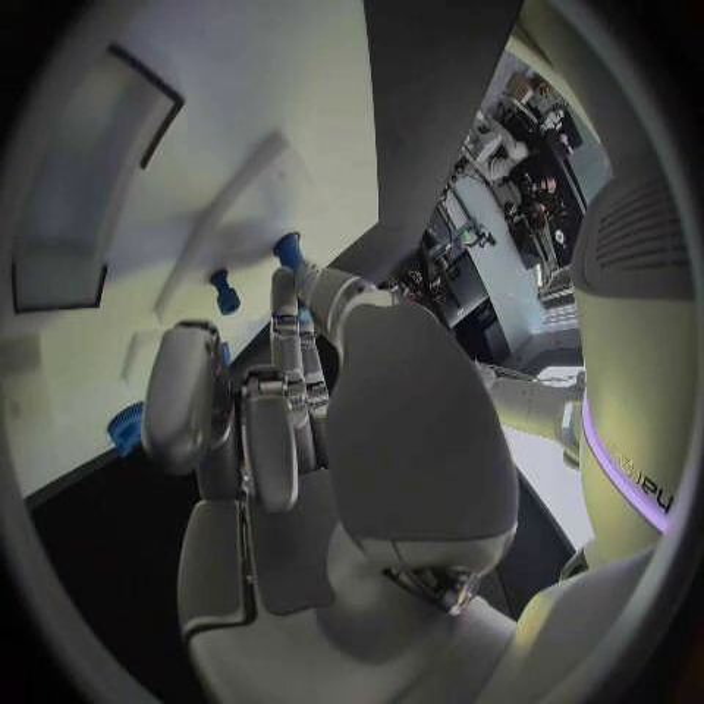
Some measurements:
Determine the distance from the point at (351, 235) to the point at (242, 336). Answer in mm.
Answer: Around 161 mm.
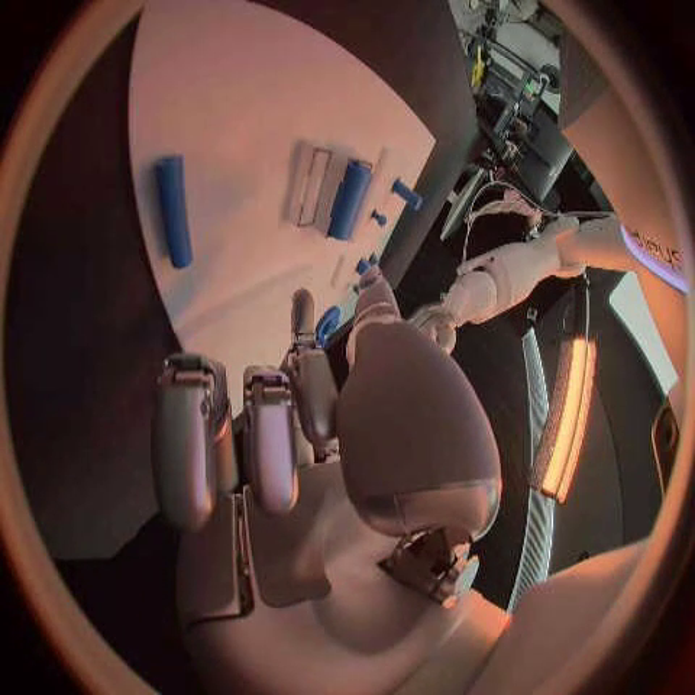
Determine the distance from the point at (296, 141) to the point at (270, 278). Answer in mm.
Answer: Around 106 mm.
